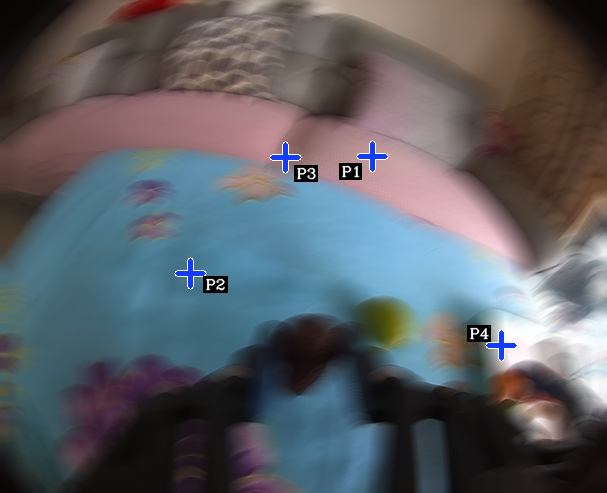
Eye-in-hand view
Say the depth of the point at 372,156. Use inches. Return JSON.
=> {"answer_in": 18.7}
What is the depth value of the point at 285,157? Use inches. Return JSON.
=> {"answer_in": 16.9}
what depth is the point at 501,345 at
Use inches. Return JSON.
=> {"answer_in": 9.2}
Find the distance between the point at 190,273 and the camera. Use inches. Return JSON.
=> {"answer_in": 7.1}
